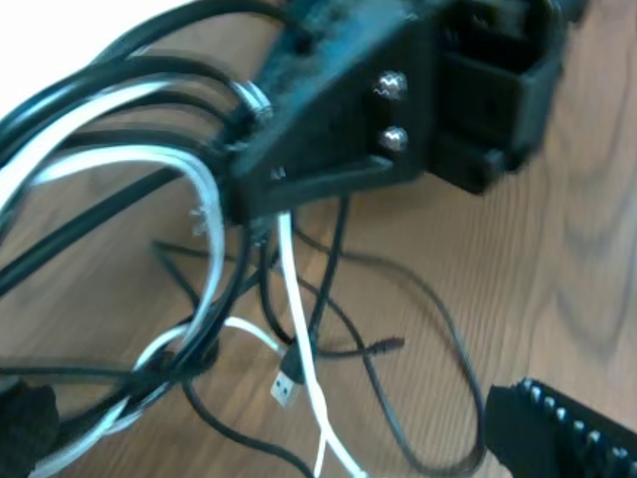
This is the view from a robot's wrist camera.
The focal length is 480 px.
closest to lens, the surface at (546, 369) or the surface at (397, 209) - The surface at (546, 369).
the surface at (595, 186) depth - 467 mm.
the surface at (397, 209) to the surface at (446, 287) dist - 90 mm.
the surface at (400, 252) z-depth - 426 mm.
